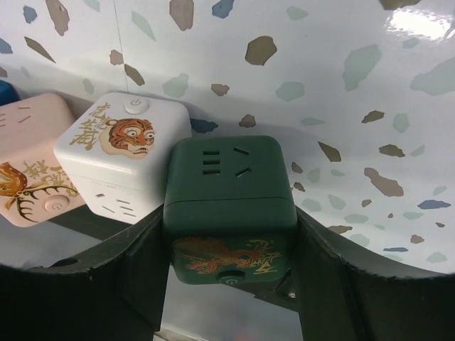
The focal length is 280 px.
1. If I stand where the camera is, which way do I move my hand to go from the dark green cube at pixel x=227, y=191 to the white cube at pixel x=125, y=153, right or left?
left
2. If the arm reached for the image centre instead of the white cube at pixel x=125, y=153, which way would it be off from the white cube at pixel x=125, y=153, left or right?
right
